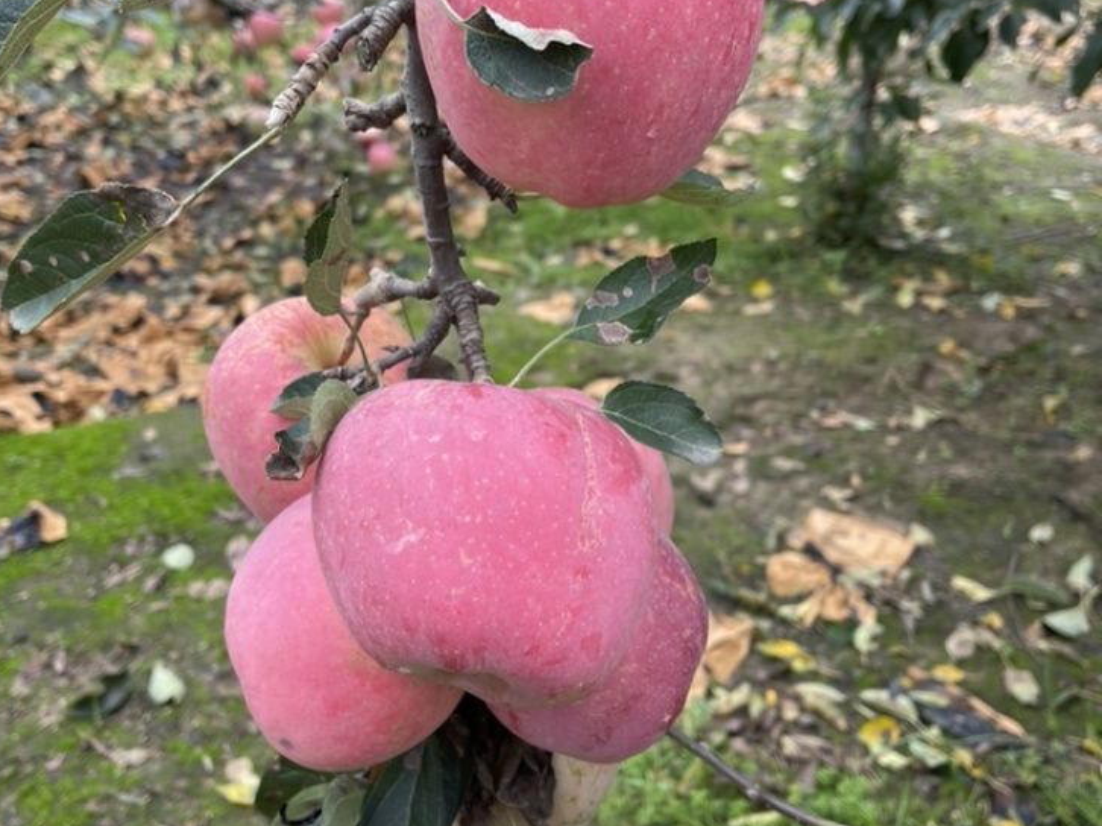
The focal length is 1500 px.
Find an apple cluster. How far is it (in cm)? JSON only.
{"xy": [445, 562], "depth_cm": 34.6}
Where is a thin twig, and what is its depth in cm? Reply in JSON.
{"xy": [802, 816], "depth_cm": 47.6}
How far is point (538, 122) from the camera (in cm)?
33.7
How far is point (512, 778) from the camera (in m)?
0.44
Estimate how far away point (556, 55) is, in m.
0.31
